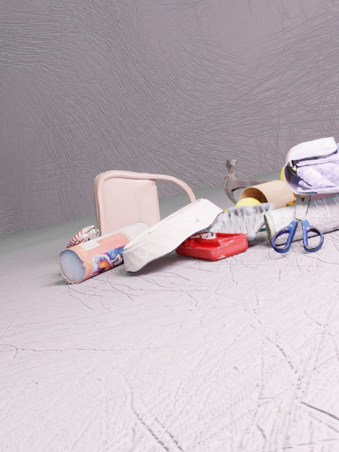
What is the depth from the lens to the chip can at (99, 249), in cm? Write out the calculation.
Edges: (59, 261), (149, 228)
Real span across the view ≈ 19.3 cm
Apparent span = √((149 − 59)² + (261 − 228)²) = 96 px
Focal length ≈ 580 px
Depth = focal length × real span ÷ apparent span = 580 × 19.3 ÷ 96 = 116.6 cm
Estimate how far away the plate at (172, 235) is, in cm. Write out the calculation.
Edges: (123, 262), (216, 205)
Real span across the view ≈ 20.0 cm
Apparent span = √((216 − 123)² + (262 − 205)²) = 109 px
Depth = focal length × real span ÷ apparent span = 580 × 20.0 ÷ 109 = 106.4 cm
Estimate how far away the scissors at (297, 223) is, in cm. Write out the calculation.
Edges: (306, 194), (306, 251)
Real span across the view ≈ 8.8 cm
Apparent span = 251 − 194 = 57 px
Depth = focal length × real span ÷ apparent span = 580 × 8.8 ÷ 57 = 89.5 cm
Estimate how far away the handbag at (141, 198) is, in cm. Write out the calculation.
Edges: (95, 211), (193, 191)
Real span across the view ≈ 23.1 cm
Apparent span = √((193 − 95)² + (211 − 191)²) = 100 px
Depth = focal length × real span ÷ apparent span = 580 × 23.1 ÷ 100 = 134.0 cm
